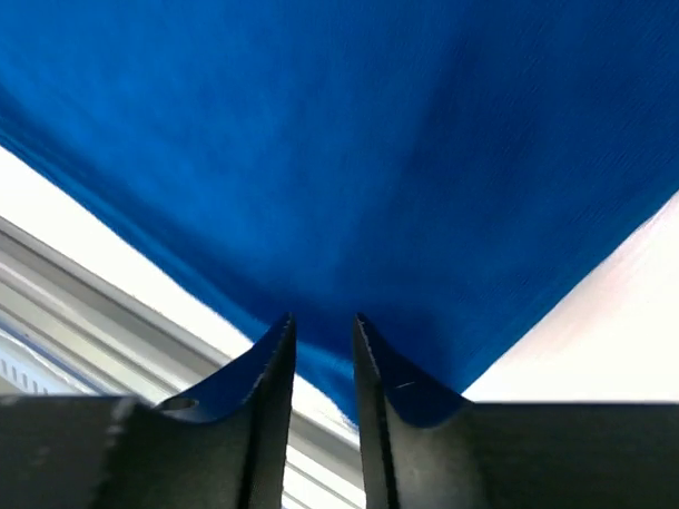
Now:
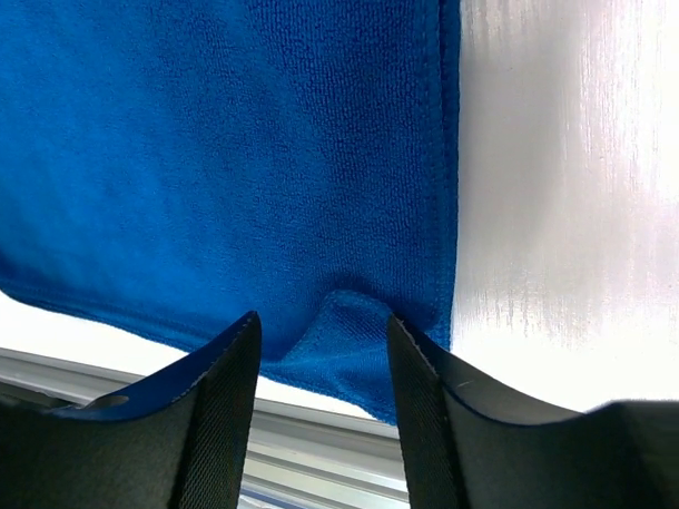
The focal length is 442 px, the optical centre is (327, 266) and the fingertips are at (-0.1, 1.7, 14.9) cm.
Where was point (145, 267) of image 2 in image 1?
[180, 185]
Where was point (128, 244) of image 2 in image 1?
[180, 150]
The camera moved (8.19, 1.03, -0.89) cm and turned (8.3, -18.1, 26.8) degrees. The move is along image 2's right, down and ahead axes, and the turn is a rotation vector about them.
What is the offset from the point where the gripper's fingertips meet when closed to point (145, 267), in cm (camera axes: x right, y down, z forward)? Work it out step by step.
Match in image 1: (180, 185)
Lens distortion: small
With the camera's turn undone = (180, 185) rotated by (-8.3, 18.1, -26.8) degrees = (316, 290)
Shift in x = 316 - 145 = 171 px
Pixels from centre = 316 - 327 = -11 px
Depth = (focal length * move right - pixels from centre * move ahead) / shift = (442 * 8.19 - (-11) * (-0.89)) / 171 = (3619.98 - 9.79) / 171 = 3610.19 / 171 = 21.1 cm
Right of the camera = (x - centre x) * depth / focal length = (145 - 327) * 21.1 / 442 = -8.7 cm
Down from the camera = (y - centre y) * depth / focal length = (267 - 266) * 21.1 / 442 = 0.0 cm
From the fingertips = (right, down, depth) - fingertips = (-8.7, 0.0, 21.1) - (-0.1, 1.7, 14.9) = (-8.6, -1.7, 6.2) cm
Would closing now pinch that exact spot? no
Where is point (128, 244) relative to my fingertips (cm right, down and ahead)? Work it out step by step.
Match in image 1: (180, 150)
Lens distortion: small
With the camera's turn undone = (180, 150) rotated by (-8.3, 18.1, -26.8) degrees = (303, 261)
Shift in x = 303 - 128 = 175 px
Pixels from centre = 303 - 327 = -24 px
Depth = (focal length * move right - pixels from centre * move ahead) / shift = (442 * 8.19 - (-24) * (-0.89)) / 175 = (3619.98 - 21.36) / 175 = 3598.62 / 175 = 20.6 cm
Right of the camera = (x - centre x) * depth / focal length = (128 - 327) * 20.6 / 442 = -9.3 cm
Down from the camera = (y - centre y) * depth / focal length = (244 - 266) * 20.6 / 442 = -1.0 cm
From the fingertips = (right, down, depth) - fingertips = (-9.3, -1.0, 20.6) - (-0.1, 1.7, 14.9) = (-9.2, -2.7, 5.7) cm
Would closing now pinch that exact spot? no
